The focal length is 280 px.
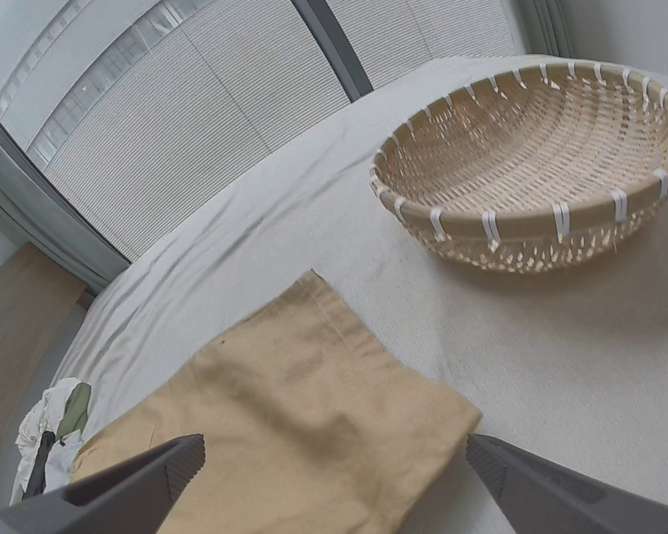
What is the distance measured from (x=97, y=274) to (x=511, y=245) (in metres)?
1.61

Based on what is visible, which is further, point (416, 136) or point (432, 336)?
point (416, 136)

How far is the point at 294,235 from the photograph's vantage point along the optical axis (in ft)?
1.38

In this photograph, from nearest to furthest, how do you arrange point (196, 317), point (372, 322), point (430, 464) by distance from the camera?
point (430, 464) → point (372, 322) → point (196, 317)

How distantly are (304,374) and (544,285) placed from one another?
0.20m

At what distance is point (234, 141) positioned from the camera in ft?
3.96

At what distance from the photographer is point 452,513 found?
103 mm

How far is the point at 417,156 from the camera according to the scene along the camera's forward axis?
303 mm

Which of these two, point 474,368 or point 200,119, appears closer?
point 474,368

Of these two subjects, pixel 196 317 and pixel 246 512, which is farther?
pixel 196 317

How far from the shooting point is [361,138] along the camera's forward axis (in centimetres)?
59.3

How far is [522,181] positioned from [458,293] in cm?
16.1

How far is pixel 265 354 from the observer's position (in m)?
0.26

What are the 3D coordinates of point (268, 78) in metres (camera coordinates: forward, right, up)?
(1.067, -0.271, 0.805)

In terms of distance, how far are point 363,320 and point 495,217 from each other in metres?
0.14

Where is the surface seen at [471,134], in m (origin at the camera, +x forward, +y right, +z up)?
(0.311, 0.168, 0.166)

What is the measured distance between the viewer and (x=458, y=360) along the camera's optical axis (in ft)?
0.54

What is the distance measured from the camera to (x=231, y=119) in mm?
1148

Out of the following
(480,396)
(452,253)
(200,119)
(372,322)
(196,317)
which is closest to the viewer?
(480,396)

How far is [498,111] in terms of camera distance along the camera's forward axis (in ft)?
0.96

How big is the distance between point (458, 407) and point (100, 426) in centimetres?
55.9

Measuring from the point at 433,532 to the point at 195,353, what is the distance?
1.037 feet

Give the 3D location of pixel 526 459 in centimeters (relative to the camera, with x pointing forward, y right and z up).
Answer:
(5.7, 5.5, -5.2)
